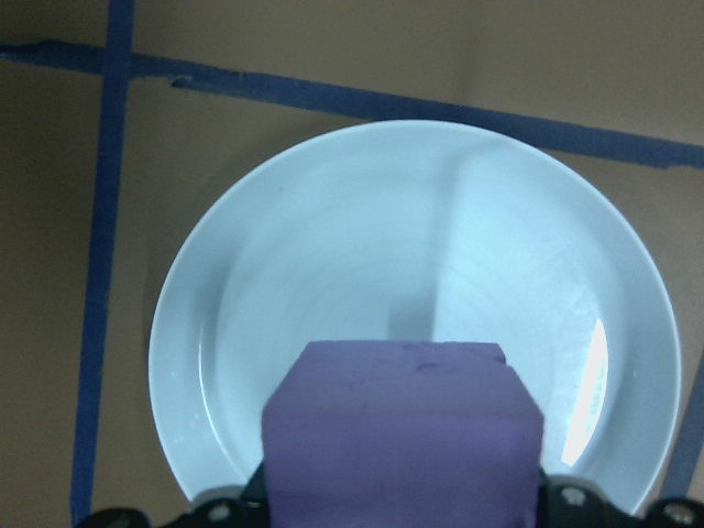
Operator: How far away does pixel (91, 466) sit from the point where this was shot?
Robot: 22.9 cm or so.
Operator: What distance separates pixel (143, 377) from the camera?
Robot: Close to 21.9 cm.
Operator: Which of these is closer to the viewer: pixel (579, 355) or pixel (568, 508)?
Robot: Looks like pixel (568, 508).
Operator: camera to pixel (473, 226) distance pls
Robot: Estimated at 19.8 cm.
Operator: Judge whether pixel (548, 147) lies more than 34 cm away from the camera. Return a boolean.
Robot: False
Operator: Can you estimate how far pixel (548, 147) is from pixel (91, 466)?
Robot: They're about 23.9 cm apart.
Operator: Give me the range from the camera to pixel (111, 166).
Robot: Somewhere near 20.4 cm.
